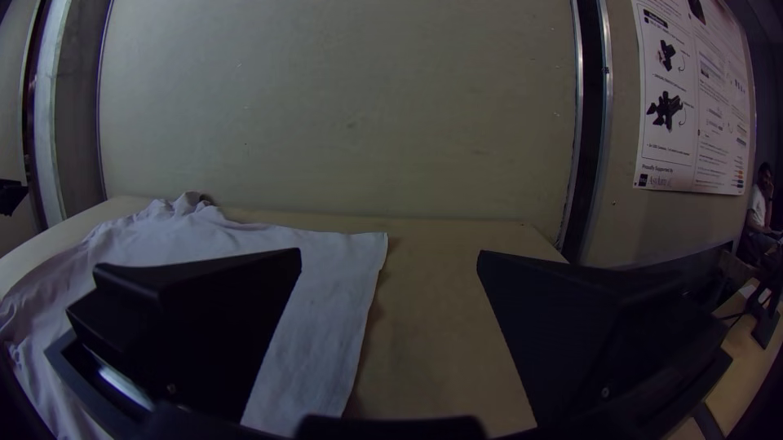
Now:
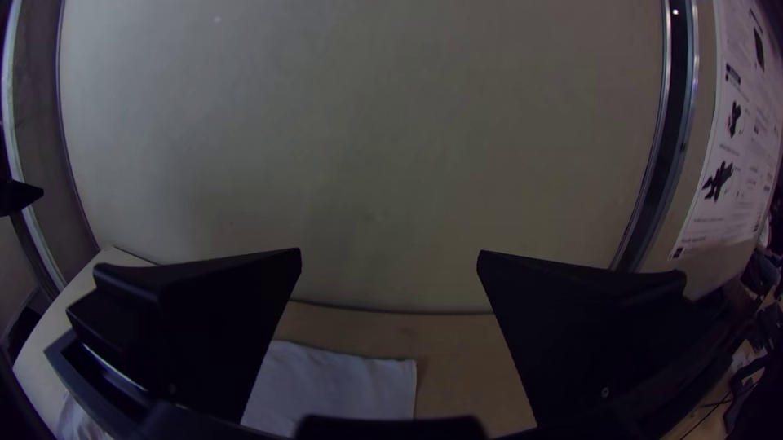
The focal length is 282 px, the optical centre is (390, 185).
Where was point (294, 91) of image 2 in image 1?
[306, 41]
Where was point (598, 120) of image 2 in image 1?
[517, 50]
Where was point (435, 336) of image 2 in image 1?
[407, 229]
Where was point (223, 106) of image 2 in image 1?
[255, 54]
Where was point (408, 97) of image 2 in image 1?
[378, 40]
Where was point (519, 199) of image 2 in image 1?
[463, 107]
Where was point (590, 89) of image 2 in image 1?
[506, 29]
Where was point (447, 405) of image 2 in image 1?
[416, 265]
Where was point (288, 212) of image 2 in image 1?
[292, 127]
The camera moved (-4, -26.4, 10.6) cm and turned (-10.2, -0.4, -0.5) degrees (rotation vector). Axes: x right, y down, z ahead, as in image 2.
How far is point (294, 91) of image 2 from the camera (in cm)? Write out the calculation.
In image 1: (306, 41)
Lens distortion: too large to triangulate
Estimated depth ≈ 34.8 cm
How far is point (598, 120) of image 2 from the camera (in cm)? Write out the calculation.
In image 1: (517, 50)
Lens distortion: too large to triangulate
Estimated depth ≈ 32.6 cm
